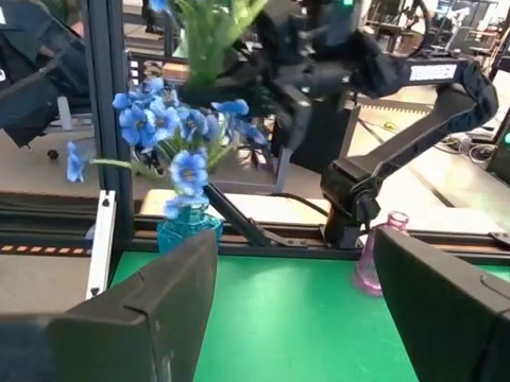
Q1. If x runs from the photo's left edge rightward, is the purple vase at x=367, y=280's x minus the blue vase at x=182, y=227's x positive? Format: JSON
A1. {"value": "yes"}

Q2. In this frame rotated by 180 degrees, is the blue vase at x=182, y=227 to the right or left of the purple vase at x=367, y=280? Format: JSON
A2. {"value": "right"}

